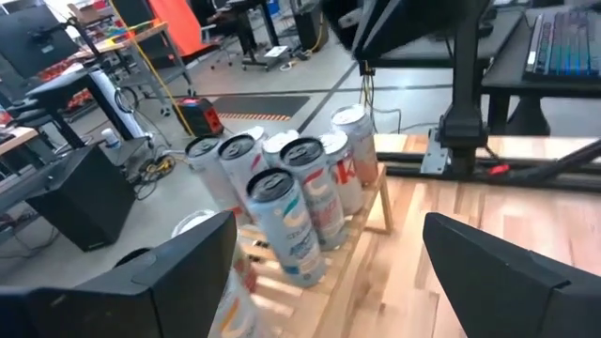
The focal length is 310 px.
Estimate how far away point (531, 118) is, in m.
1.808
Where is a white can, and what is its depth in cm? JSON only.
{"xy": [351, 121], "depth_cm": 44.0}
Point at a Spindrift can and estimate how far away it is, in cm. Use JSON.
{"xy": [334, 141], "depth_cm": 41.0}
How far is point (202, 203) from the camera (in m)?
2.313
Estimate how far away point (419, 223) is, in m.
0.625
